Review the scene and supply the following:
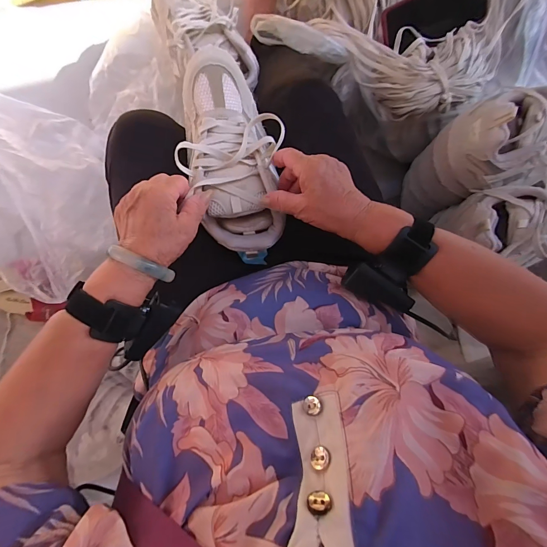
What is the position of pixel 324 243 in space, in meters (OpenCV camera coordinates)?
(0.090, -0.053, 0.558)

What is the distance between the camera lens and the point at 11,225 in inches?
29.40

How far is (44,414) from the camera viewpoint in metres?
0.238

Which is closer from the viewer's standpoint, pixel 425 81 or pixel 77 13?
pixel 425 81

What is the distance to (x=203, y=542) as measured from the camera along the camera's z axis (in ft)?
0.553

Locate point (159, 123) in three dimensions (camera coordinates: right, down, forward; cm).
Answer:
(-15.0, -19.8, 41.3)

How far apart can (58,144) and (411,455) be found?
84.5 cm

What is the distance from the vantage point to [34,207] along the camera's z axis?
641mm

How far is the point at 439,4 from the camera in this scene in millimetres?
567

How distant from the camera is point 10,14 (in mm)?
680

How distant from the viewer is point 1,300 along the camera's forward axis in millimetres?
777

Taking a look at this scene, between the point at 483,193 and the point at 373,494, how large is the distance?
463 millimetres

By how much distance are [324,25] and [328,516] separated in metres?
0.678

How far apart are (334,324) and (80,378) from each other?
8.96 inches

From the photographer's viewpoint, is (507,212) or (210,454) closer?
(210,454)

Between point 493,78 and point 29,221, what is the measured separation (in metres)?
0.945

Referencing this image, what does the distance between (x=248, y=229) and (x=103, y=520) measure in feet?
1.005

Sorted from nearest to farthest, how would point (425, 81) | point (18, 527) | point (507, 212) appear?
point (18, 527)
point (507, 212)
point (425, 81)

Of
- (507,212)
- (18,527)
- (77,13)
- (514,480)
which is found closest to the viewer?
(514,480)

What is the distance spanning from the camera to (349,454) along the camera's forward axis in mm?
176

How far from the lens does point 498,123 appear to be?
0.416m

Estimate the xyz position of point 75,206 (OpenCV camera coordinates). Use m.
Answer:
(-0.415, -0.139, 0.655)

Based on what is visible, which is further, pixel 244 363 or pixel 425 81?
pixel 425 81
